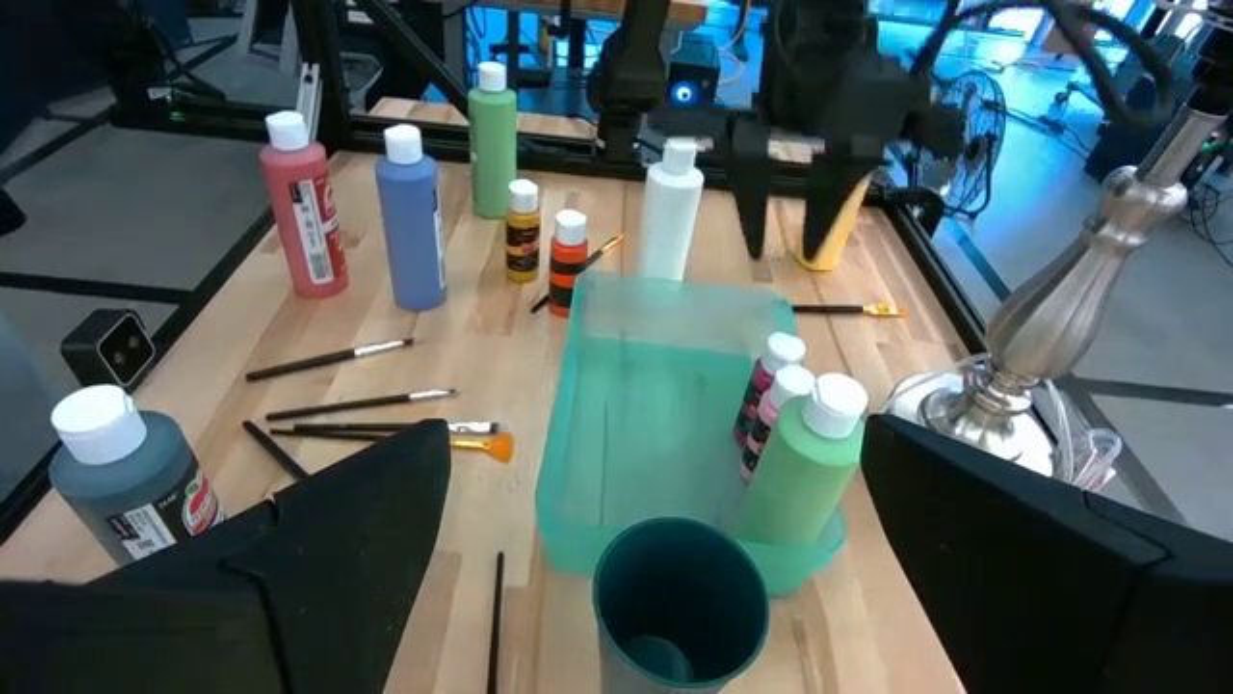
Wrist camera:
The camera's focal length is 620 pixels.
<question>If the arm was aimed at the small paint bottle at (567, 263) but stopped at the pink paint bottle at (785, 346), on which side of its target did it miss, left or right?</question>
<answer>Right.</answer>
<question>From the camera's view, does putting your hand on the right side of the purple bottle at (405, 166) and pushing move the purple bottle at (405, 166) toward the pink paint bottle at (785, 346)?</question>
<answer>No.</answer>
